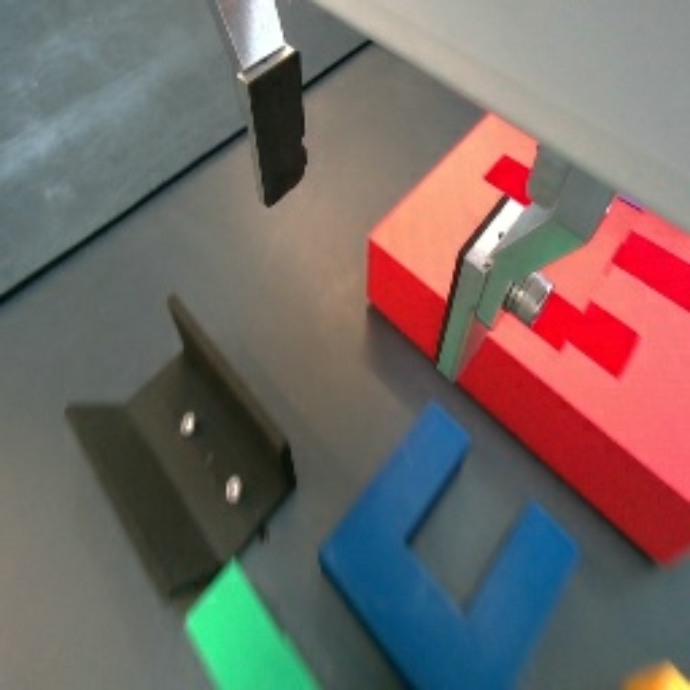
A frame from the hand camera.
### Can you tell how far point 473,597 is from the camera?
0.239 meters.

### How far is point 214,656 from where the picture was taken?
0.189 meters.

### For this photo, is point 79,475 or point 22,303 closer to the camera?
Point 79,475.

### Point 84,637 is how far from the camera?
0.234 meters.

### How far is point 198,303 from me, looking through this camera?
0.346 meters.

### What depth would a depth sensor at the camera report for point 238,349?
0.323 meters.

